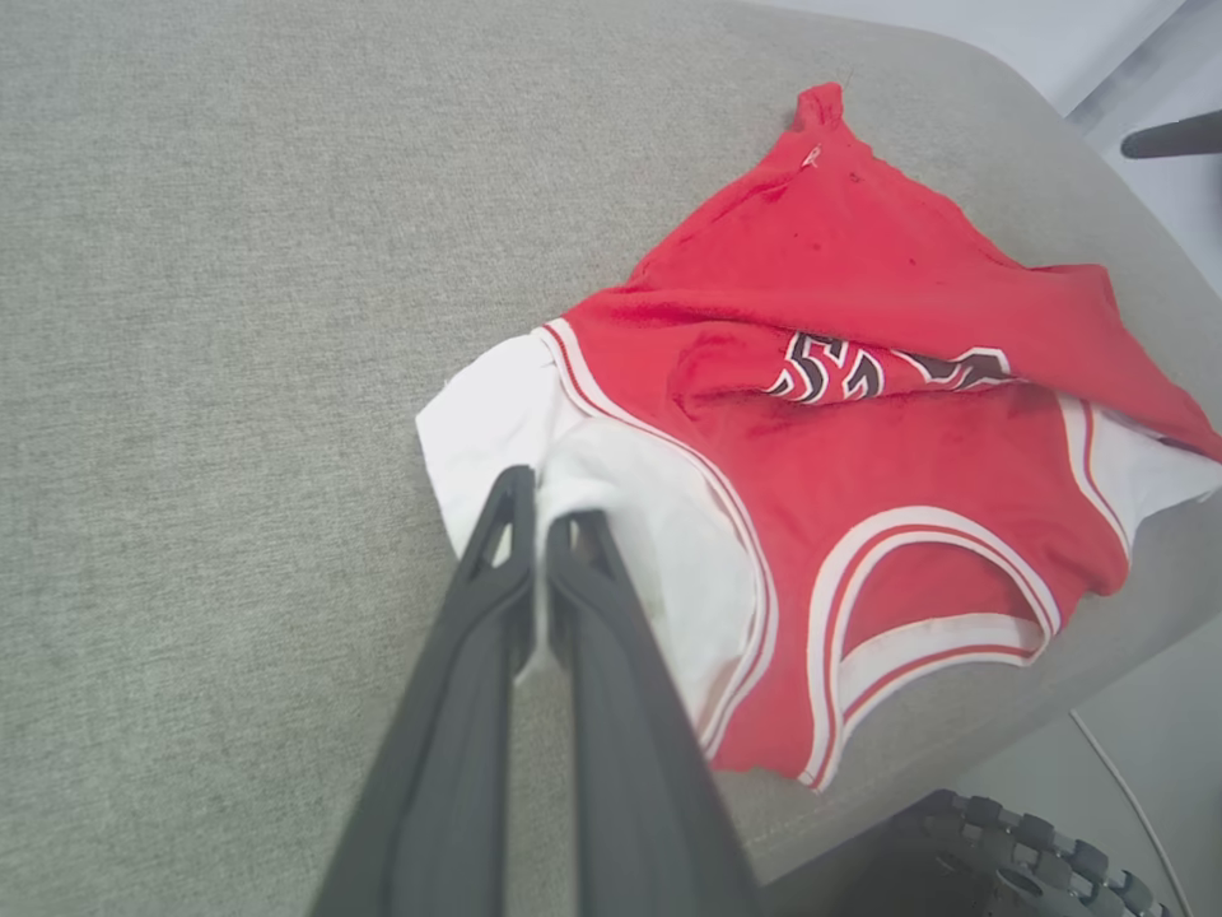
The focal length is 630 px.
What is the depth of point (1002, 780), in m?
0.651
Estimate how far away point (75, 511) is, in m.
0.182
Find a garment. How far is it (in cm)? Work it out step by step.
Pixel: (870, 424)
Opposite edges: (652, 251), (987, 660)
Apparent size = √((987 − 652)² + (660 − 251)²) = 529 px
Real size ≈ 23.2 cm
Distance from the camera = focal length × real size / apparent size = 630 × 23.2 / 529 = 27.6 cm
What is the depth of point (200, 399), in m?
0.206
